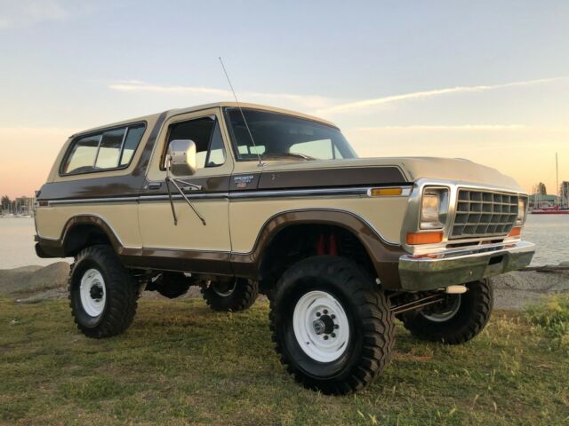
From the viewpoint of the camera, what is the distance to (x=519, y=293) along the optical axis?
829 cm

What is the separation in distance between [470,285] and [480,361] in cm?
74

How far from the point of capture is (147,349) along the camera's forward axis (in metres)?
5.15

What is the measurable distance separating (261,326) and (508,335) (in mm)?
2828

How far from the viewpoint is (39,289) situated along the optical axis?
399 inches

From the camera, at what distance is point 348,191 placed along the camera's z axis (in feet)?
11.9

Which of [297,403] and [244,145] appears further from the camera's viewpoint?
[244,145]

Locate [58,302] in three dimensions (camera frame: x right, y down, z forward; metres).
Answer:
(-3.73, 1.47, 8.21)

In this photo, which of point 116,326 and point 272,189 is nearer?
point 272,189

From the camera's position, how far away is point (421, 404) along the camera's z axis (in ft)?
11.7

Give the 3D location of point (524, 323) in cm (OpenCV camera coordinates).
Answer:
(287, 132, 595)

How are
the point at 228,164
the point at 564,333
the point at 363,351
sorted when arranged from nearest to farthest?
the point at 363,351
the point at 228,164
the point at 564,333

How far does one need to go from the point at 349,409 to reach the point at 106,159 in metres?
4.11

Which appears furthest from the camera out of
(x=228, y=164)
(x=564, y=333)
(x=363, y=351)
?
(x=564, y=333)

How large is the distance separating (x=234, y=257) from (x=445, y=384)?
203 cm

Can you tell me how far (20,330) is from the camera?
6.11m

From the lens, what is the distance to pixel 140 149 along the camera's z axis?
18.0 ft

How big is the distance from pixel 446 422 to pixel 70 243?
4.88 metres

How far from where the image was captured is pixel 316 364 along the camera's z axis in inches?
153

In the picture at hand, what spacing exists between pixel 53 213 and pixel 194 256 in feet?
8.65

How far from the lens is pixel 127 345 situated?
5.39 metres

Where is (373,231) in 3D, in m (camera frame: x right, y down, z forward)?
(0.63, 0.13, 3.52)

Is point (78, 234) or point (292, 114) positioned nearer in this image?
point (292, 114)
